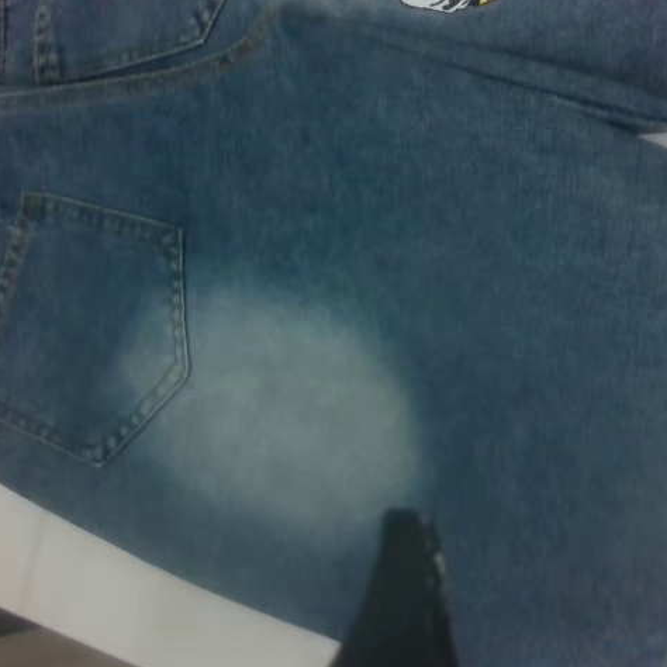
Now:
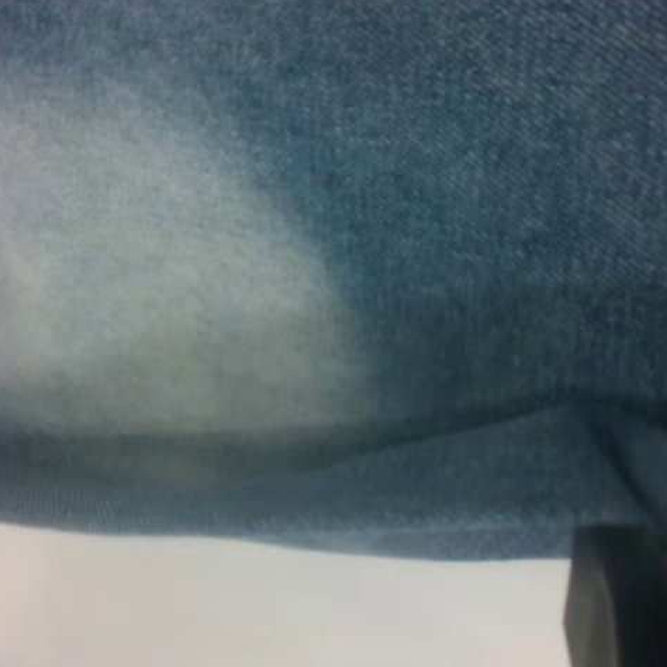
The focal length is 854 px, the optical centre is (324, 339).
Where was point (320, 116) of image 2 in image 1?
[432, 342]
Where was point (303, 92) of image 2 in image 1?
[426, 330]
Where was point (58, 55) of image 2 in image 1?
[297, 288]
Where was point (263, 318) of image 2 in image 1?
[375, 439]
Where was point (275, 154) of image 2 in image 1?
[403, 356]
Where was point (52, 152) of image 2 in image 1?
[275, 334]
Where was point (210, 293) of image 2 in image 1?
[346, 421]
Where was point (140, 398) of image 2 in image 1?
[282, 478]
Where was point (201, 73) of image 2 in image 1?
[374, 312]
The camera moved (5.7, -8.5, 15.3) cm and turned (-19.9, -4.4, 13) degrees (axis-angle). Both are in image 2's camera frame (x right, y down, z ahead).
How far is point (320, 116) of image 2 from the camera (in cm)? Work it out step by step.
Same point in image 1: (432, 342)
Lens distortion: small
Without the rotation = (432, 342) rotated by (19.9, 4.4, -13) degrees = (471, -2)
Disparity in x = 471 - 320 = 151 px
Pixels from centre = 471 - 324 = 147 px
Depth = (focal length * move right - pixels from centre * move ahead) / disparity = (854 * 5.7 - 147 * 15.3) / 151 = (4867.8 - 2249.1) / 151 = 2618.7 / 151 = 17.3 cm
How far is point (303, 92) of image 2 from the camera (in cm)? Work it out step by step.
Same point in image 1: (426, 330)
Lens distortion: small
Without the rotation = (426, 330) rotated by (19.9, 4.4, -13) degrees = (463, -14)
Disparity in x = 463 - 303 = 160 px
Pixels from centre = 463 - 324 = 139 px
Depth = (focal length * move right - pixels from centre * move ahead) / disparity = (854 * 5.7 - 139 * 15.3) / 160 = (4867.8 - 2126.7) / 160 = 2741.1 / 160 = 17.1 cm
